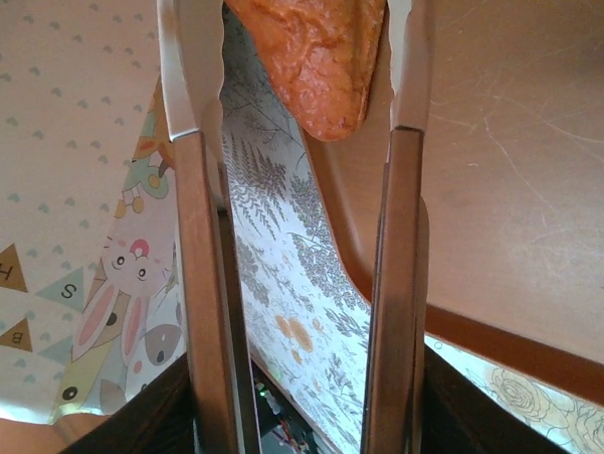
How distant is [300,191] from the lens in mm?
273

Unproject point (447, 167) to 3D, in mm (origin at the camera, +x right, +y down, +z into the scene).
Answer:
(58, -24, 156)

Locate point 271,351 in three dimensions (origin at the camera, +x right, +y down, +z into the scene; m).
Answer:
(-0.040, 0.165, 0.518)

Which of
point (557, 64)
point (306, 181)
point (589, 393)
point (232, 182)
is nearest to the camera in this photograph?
point (557, 64)

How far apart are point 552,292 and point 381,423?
4.18 inches

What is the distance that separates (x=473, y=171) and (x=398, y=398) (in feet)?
0.344

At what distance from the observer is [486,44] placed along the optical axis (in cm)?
12.3

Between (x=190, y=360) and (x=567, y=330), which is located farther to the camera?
(x=567, y=330)

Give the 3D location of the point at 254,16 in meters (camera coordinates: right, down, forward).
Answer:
(-0.018, -0.078, 0.144)

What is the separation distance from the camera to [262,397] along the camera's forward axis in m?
0.584

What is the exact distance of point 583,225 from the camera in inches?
4.79

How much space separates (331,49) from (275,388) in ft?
1.739

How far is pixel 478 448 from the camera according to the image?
0.053 metres

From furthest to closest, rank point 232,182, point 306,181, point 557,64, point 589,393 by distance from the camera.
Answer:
point 232,182 > point 306,181 > point 589,393 > point 557,64

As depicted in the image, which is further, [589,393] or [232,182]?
[232,182]

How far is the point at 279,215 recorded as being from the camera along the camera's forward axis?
12.58 inches

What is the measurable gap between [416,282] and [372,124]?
123 mm

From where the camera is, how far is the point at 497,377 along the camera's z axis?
0.612 feet

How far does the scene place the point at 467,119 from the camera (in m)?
0.139

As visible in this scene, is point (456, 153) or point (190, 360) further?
point (456, 153)

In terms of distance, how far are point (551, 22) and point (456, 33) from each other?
1.16 inches

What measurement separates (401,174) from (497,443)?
47 mm

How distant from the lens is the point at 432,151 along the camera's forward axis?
6.24 inches
